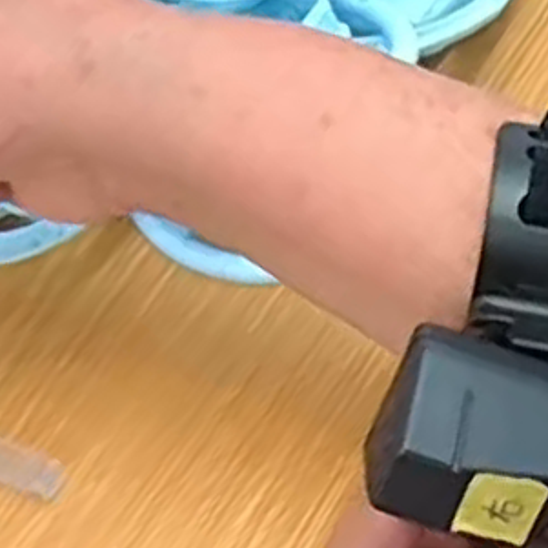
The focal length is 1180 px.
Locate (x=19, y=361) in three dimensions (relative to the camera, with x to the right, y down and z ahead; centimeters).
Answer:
(-7.7, 2.6, 36.6)

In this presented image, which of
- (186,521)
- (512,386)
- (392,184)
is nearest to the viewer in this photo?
(512,386)

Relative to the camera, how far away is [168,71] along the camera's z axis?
25.5 centimetres

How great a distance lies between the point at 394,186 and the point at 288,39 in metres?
0.041

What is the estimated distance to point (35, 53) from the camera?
259 millimetres

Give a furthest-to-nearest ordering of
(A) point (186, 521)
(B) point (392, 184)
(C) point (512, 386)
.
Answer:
(A) point (186, 521) → (B) point (392, 184) → (C) point (512, 386)

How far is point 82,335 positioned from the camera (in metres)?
0.366

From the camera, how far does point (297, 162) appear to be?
248mm

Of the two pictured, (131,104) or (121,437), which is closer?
(131,104)

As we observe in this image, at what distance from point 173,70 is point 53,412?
0.447 ft

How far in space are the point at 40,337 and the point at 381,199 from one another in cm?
16.1

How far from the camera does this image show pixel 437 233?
24.1cm

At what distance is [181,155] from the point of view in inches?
10.20

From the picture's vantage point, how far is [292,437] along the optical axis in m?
0.340

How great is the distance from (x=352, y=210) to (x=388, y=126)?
1.9 cm

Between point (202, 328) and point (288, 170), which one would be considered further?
point (202, 328)

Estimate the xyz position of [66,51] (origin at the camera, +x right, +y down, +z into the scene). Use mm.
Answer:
(-45, -49, 258)

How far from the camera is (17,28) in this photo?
10.27 inches

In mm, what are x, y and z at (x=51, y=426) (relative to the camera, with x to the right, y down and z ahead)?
(-64, 44, 349)

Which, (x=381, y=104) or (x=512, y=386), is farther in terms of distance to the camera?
(x=381, y=104)

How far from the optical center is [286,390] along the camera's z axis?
0.346 meters

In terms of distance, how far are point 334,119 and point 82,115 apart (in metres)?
0.056

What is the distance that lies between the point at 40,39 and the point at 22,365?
134 mm
